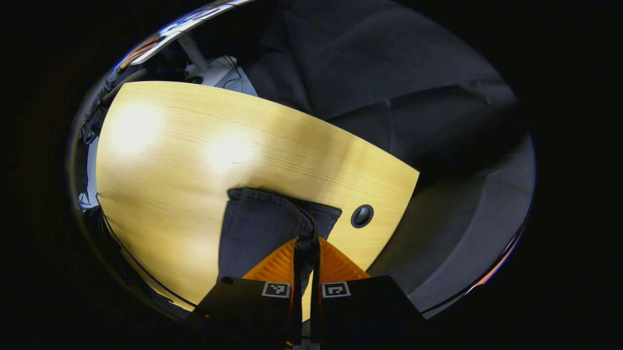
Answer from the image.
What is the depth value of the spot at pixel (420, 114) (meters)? 0.359
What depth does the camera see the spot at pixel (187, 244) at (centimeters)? 19.2
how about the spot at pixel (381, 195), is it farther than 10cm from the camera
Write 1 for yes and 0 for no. 1
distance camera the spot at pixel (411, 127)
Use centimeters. 40.9
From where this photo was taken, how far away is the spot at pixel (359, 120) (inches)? 22.9
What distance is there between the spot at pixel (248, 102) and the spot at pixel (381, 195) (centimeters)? 29.5
